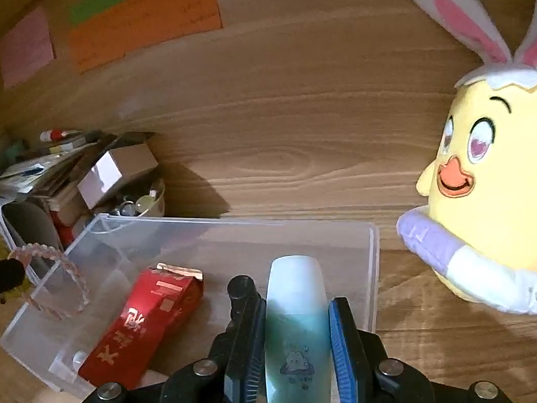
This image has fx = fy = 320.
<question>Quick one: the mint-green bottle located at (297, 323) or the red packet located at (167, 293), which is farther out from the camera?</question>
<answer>The red packet</answer>
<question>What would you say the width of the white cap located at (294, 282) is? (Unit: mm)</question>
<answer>About 22 millimetres</answer>
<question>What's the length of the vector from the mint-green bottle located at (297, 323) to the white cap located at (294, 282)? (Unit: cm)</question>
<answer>About 1.7 centimetres</answer>
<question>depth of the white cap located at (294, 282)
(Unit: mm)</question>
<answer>About 119 millimetres</answer>
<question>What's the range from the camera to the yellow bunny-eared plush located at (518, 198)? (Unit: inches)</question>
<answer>About 5.8 inches</answer>
